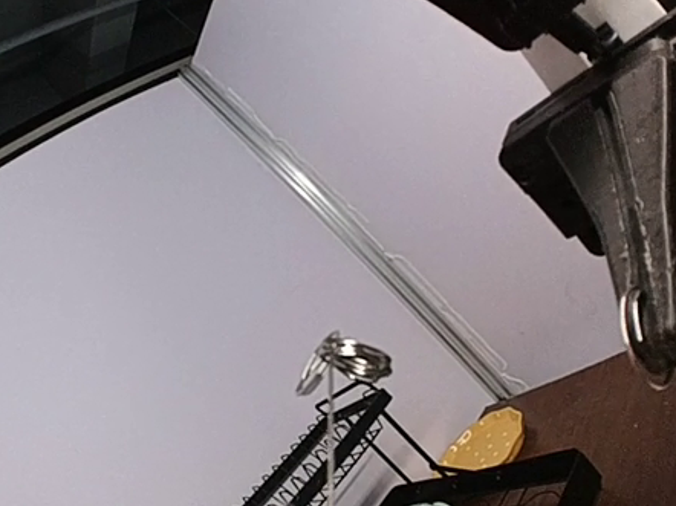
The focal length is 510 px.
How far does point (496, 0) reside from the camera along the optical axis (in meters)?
0.123

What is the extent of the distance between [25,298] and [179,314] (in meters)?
0.250

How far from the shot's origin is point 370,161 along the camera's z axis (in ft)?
2.944

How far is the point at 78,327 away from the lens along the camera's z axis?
705 mm

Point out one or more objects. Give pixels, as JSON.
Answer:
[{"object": "small metal ring", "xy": [637, 338]}]

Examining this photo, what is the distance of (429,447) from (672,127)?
85.7 centimetres

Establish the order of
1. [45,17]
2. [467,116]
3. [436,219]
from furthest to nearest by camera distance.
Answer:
[45,17]
[436,219]
[467,116]

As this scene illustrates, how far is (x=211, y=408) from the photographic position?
0.741 metres

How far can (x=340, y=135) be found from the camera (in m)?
0.906

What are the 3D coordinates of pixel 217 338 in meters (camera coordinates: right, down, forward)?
(-0.192, 0.137, 0.801)

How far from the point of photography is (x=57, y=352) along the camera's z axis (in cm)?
67.4

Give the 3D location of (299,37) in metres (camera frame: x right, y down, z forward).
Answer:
(-0.064, -0.369, 0.828)

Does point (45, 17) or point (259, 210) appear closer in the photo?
point (259, 210)

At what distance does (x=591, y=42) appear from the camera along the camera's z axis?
0.136 metres

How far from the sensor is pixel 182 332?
0.780m

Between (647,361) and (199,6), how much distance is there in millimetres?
3961

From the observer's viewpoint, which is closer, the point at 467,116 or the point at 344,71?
the point at 467,116

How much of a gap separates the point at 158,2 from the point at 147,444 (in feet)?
10.513
